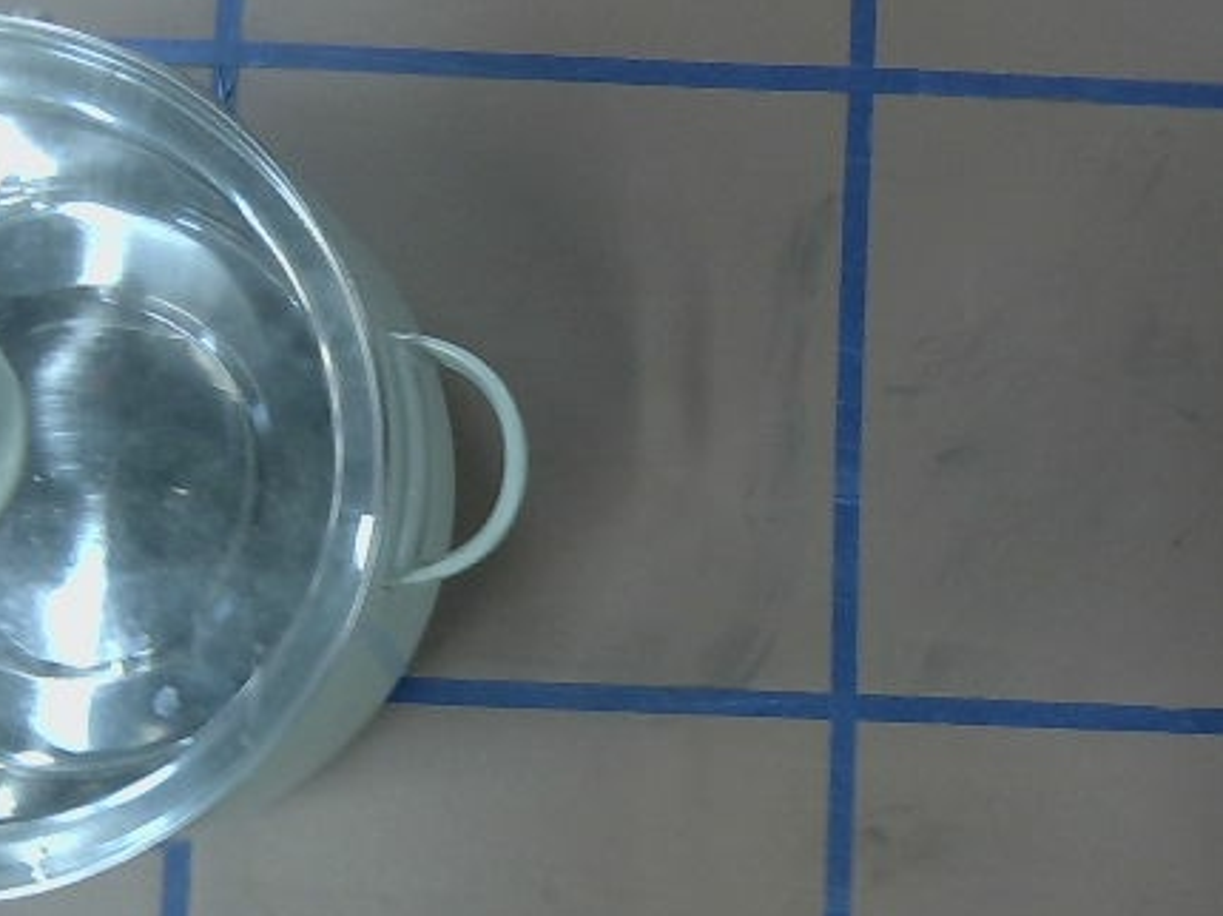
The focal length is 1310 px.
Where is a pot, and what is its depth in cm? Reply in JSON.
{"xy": [83, 470], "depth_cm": 40.8}
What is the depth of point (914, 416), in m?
0.495
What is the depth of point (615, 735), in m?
0.489
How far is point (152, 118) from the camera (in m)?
0.367
